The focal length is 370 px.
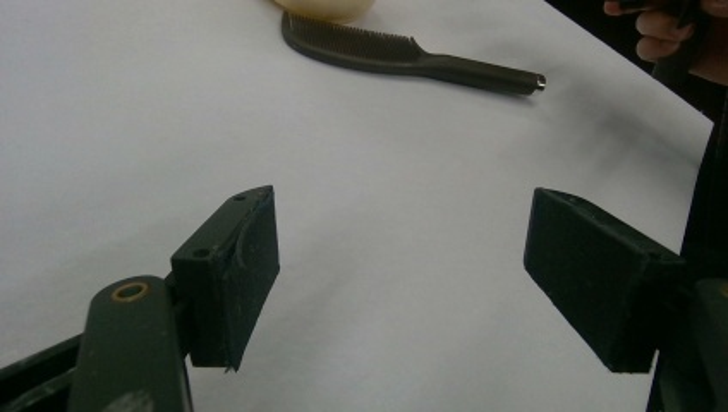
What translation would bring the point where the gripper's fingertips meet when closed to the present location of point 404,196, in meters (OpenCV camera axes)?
(0.012, -0.007, 0.096)

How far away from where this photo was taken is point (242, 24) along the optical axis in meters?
0.246

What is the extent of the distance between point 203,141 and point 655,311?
181 mm

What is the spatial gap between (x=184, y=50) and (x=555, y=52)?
384mm

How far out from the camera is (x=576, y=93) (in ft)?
1.216

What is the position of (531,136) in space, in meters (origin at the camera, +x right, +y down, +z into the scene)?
(0.133, -0.056, 0.295)

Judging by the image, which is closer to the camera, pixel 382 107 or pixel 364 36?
pixel 382 107

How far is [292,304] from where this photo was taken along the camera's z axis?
0.150 m

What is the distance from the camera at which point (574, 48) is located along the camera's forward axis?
44.1cm

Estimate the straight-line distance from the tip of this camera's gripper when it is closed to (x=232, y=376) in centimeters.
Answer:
8.1

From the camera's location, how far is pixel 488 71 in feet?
0.969

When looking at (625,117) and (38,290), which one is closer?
(38,290)

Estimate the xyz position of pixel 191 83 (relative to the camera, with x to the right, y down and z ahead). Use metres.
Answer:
(-0.093, -0.066, 0.200)

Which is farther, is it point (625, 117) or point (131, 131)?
point (625, 117)

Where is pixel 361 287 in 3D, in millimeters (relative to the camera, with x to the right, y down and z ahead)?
(-1, 36, 166)

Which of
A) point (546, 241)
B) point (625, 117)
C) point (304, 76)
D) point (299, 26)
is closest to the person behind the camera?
point (546, 241)

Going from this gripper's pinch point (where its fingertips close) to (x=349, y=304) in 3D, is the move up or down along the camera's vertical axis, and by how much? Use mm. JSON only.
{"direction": "down", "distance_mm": 40}

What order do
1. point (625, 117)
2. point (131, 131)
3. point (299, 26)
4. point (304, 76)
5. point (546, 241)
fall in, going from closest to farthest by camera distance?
1. point (546, 241)
2. point (131, 131)
3. point (304, 76)
4. point (299, 26)
5. point (625, 117)

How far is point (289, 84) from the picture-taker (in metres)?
0.228

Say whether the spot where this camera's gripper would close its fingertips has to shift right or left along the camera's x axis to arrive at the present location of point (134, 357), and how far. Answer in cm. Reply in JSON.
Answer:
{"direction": "left", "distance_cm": 3.9}

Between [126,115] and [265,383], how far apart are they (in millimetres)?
137

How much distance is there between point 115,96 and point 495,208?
0.214 m

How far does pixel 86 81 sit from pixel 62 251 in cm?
9.2

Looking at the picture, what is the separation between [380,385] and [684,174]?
377mm

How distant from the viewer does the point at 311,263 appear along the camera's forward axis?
16.4 centimetres

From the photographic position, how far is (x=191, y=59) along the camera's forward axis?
21.1 cm

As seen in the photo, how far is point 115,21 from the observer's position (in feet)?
0.679
